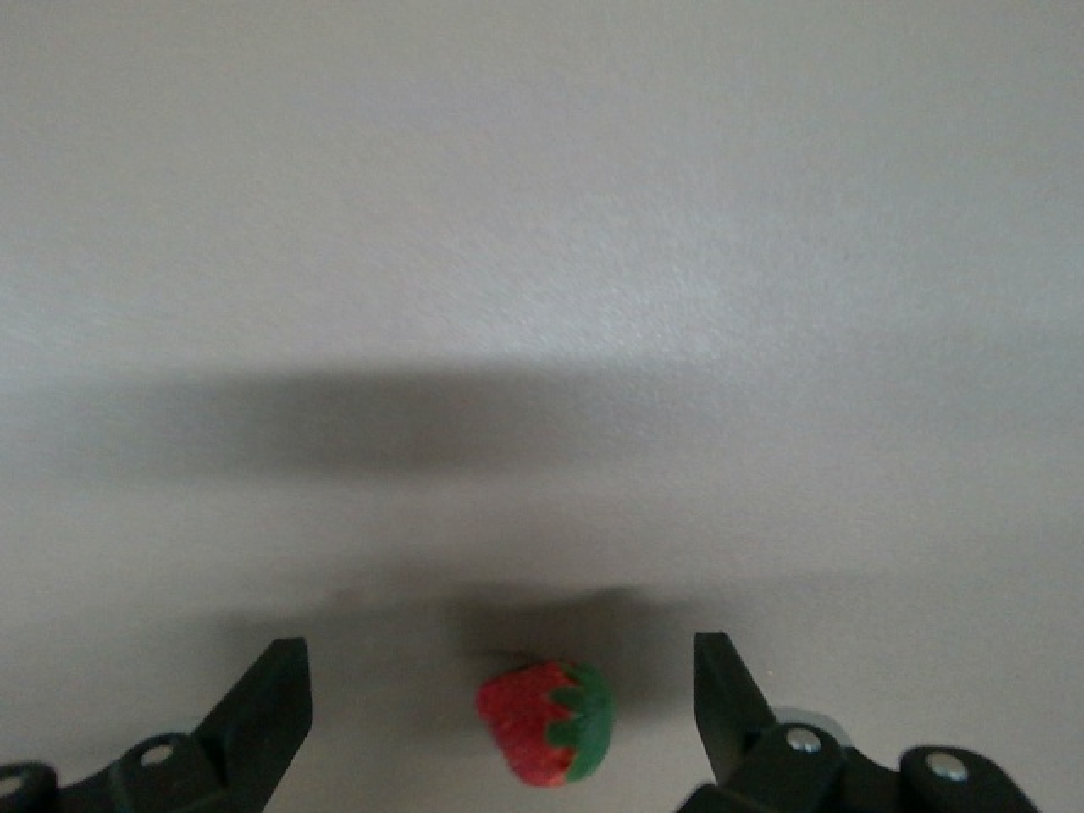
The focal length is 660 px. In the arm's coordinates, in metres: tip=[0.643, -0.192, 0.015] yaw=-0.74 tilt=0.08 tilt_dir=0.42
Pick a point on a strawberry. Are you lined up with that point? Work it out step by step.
Strawberry: pixel (547, 712)
Going straight down, the gripper lands at: (504, 618)
Offset right in the image ≈ 0.011 m
Offset up in the image ≈ -0.017 m
Image right, in the arm's axes = (cos(yaw), sin(yaw)) = (cos(-0.74), sin(-0.74)) = (0.738, -0.674)
Image up, in the arm's axes = (-sin(yaw), cos(yaw)) = (0.674, 0.738)
Move = offset right × image right + offset up × image up = 0.011 × (0.738, -0.674) + (-0.017) × (0.674, 0.738) = (-0.003, -0.020) m
New position = tip + move = (0.643, -0.192) + (-0.003, -0.020) = (0.640, -0.212) m
Length of the move = √((-0.003)² + (-0.020)²) = 0.02022 m
Lined up (within 0.02 m)? 0.02022 ≥ 0.02, so no
